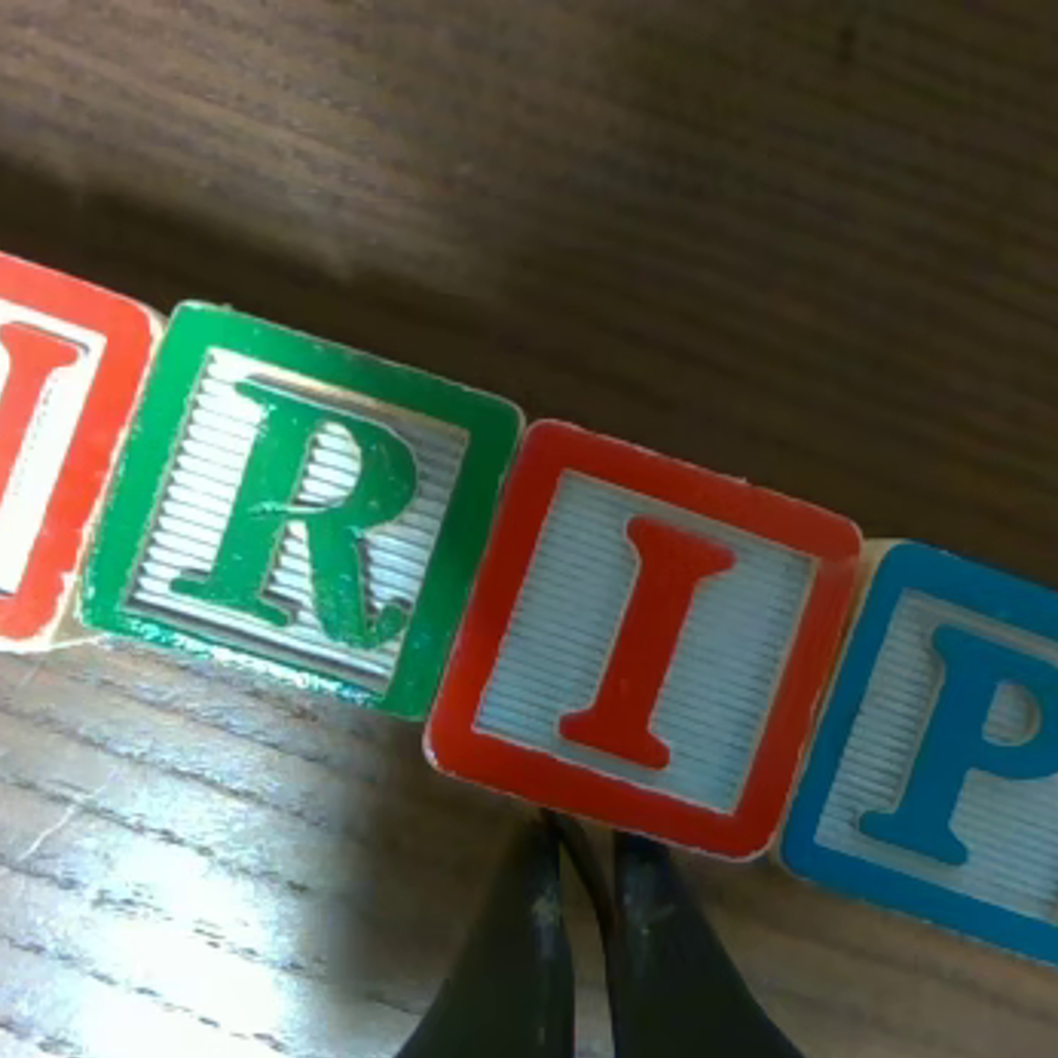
Tell me how wide the block seen at (x=649, y=637) is. [mm]
Answer:
30 mm
